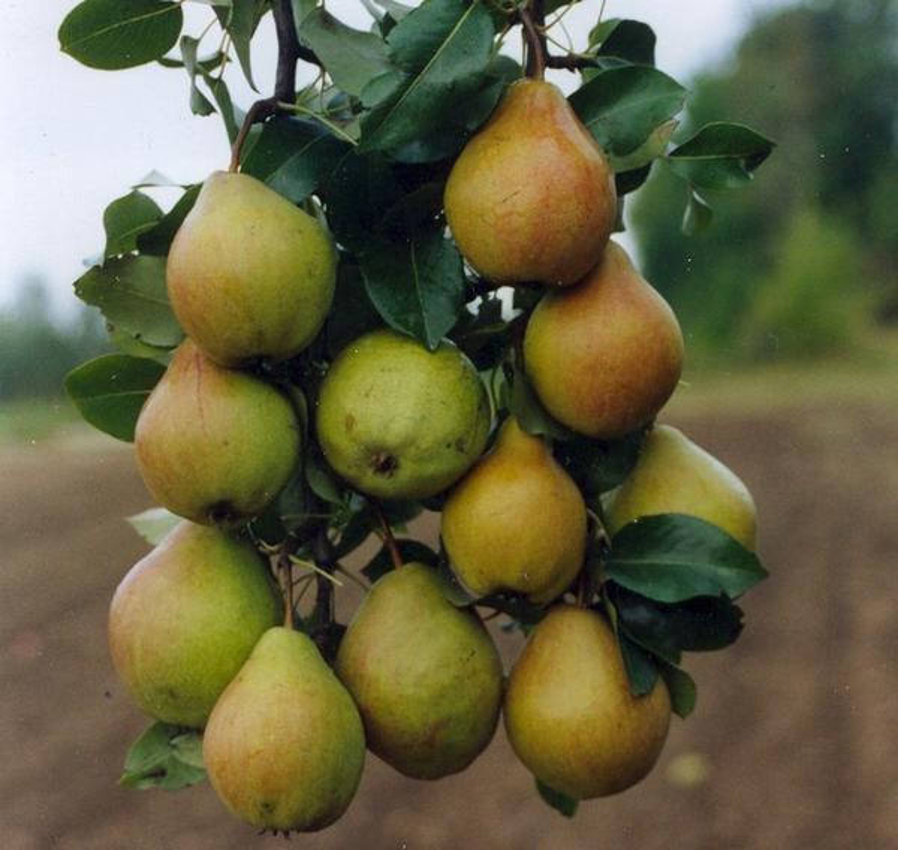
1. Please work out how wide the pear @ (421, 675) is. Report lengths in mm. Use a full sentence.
The estimated width of the pear @ (421, 675) is 64 mm.
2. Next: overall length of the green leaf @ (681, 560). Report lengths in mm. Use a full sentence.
The longest visible dimension of the green leaf @ (681, 560) is 66 mm.
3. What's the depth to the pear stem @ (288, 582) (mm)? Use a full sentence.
The pear stem @ (288, 582) appears at a camera distance of 807 mm.
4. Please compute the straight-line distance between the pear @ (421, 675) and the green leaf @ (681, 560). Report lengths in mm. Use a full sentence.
The estimated distance from the green leaf @ (681, 560) to the pear @ (421, 675) is 121 mm.
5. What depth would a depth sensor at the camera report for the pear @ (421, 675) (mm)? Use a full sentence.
The pear @ (421, 675) appears at a camera distance of 784 mm.
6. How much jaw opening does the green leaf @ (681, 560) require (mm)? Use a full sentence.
A gripper closing on the green leaf @ (681, 560) needs an opening of about 37 mm.
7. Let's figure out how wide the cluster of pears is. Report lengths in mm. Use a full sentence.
The cluster of pears is approximately 258 mm in width.
